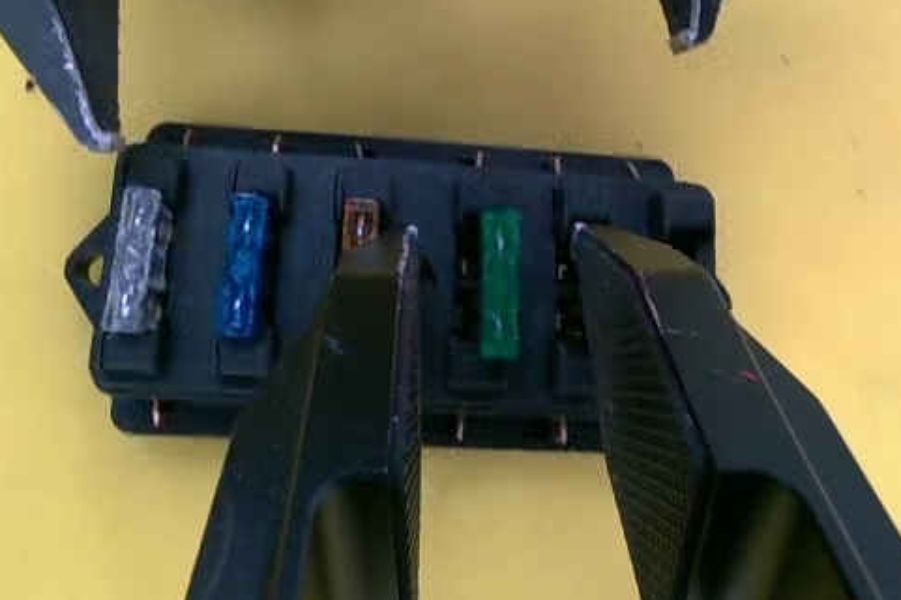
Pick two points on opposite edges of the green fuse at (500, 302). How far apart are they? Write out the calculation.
Actual size ≈ 2.1 cm
Opposite edges: (500, 209), (500, 359)
Size in the image = 359 − 209 = 150 px
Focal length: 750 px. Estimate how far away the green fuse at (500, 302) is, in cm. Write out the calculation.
Depth = focal length × actual size ÷ size in the image = 750 × 2.1 ÷ 150 = 10.5 cm
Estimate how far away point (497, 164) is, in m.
0.121
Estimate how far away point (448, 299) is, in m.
0.109
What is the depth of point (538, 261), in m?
0.110
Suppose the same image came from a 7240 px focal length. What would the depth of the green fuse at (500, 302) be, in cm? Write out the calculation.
Depth = focal length × actual size ÷ size in the image = 7240 × 2.1 ÷ 150 = 101.4 cm
